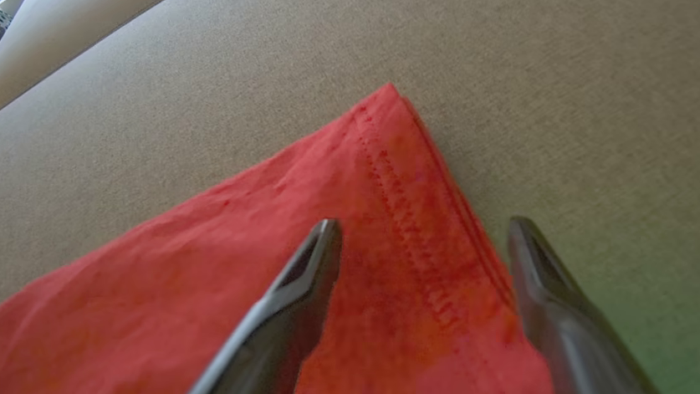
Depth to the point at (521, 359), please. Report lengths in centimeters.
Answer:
About 9.0 cm.
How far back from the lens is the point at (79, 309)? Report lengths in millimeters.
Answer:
About 139 mm.
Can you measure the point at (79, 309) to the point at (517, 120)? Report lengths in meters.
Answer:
About 0.148 m.
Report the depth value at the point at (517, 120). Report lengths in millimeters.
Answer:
About 126 mm.
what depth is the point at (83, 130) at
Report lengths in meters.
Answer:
About 0.239 m.
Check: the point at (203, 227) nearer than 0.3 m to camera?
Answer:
Yep.
